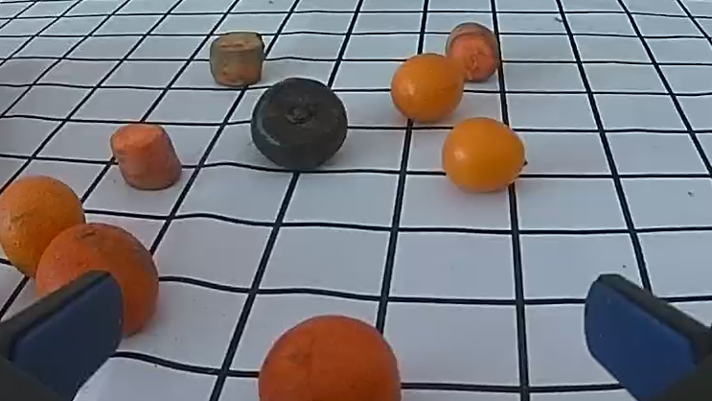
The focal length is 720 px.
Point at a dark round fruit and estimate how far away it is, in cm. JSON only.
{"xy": [300, 124], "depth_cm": 31.3}
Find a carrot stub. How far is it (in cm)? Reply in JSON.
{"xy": [147, 155], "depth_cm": 30.1}
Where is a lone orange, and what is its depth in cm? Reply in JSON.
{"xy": [329, 386], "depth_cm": 17.2}
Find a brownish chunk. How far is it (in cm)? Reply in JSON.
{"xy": [236, 59], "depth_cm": 38.9}
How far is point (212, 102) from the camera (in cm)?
38.3
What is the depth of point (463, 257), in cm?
26.0
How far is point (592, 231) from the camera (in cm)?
26.8
